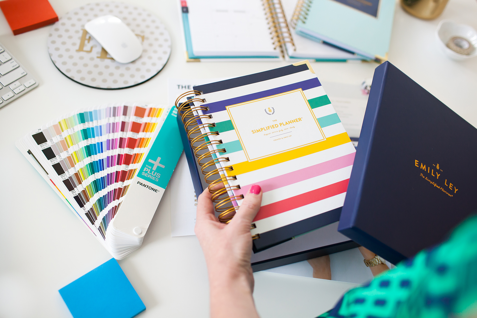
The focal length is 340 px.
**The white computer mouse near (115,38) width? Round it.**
5 centimeters

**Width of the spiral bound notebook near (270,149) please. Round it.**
20 centimeters

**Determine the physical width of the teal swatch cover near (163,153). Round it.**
4 centimeters

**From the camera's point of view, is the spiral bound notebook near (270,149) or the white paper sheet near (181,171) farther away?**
the white paper sheet

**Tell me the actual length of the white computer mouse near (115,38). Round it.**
10 centimeters

